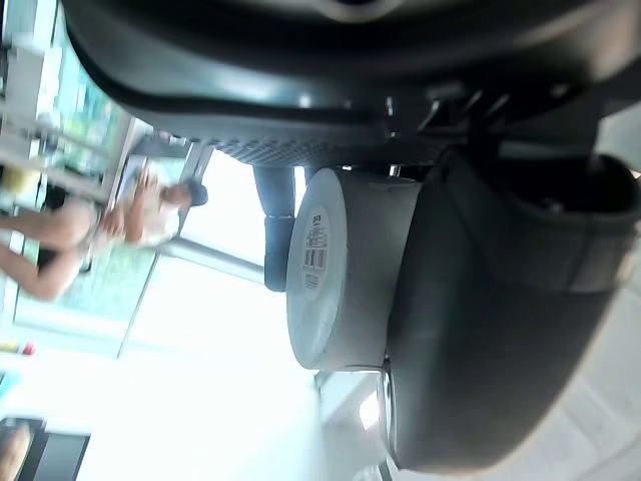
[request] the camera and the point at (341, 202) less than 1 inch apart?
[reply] No
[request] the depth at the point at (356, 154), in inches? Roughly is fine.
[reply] 3 inches
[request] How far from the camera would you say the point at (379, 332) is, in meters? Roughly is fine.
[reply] 0.07 meters
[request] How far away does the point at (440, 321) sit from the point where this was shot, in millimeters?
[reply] 54 millimeters
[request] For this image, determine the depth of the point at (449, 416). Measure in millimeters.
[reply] 59 millimeters
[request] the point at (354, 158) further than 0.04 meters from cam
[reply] Yes
